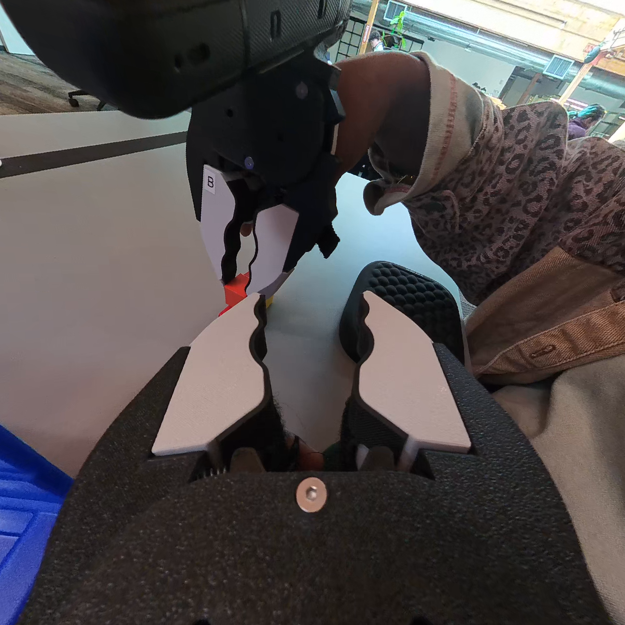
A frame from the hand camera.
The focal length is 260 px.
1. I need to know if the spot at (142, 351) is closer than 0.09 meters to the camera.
No.
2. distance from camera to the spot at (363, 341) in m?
About 0.104 meters.
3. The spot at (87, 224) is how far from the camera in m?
About 0.282 meters.
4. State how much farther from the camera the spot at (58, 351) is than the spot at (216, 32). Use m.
About 0.114 meters.
